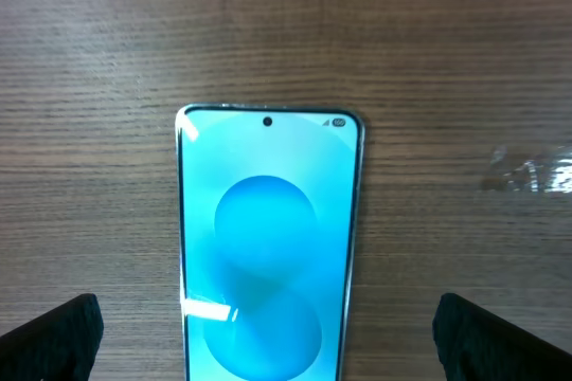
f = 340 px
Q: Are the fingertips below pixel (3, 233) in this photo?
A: yes
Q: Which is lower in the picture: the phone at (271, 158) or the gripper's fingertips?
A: the gripper's fingertips
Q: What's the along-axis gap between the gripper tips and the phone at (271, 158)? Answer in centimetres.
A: 6.1
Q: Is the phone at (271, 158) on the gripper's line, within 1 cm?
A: no
